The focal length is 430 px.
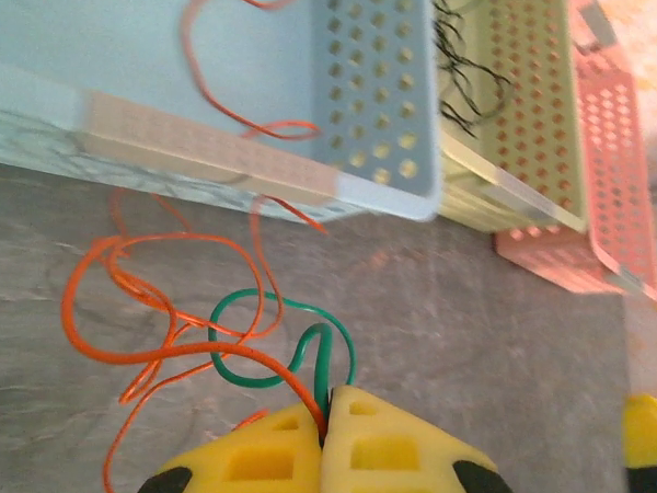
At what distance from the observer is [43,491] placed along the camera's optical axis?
5.79 inches

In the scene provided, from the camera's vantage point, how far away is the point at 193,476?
61 millimetres

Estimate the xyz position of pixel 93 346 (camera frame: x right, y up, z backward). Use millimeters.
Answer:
(-92, -39, -165)

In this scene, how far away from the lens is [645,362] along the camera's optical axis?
0.70 metres

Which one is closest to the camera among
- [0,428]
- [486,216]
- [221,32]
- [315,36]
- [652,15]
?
[0,428]

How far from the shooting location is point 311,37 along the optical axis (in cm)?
26.8

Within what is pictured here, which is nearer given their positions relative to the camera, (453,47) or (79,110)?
(79,110)

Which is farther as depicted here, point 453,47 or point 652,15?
point 652,15

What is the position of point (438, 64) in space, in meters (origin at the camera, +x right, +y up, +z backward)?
(0.093, 0.155, -0.369)

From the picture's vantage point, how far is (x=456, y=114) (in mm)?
375

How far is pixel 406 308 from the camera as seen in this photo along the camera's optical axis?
0.987ft

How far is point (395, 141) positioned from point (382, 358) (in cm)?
13.9

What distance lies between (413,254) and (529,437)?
224mm

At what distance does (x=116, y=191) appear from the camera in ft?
0.59

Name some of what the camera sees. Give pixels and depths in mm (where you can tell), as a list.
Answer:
- green cable (233,378)
- blue basket (379,111): 221 mm

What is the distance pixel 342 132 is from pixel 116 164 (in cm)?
12.6

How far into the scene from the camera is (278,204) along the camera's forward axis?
0.20 metres

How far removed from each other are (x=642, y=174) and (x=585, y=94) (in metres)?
0.13
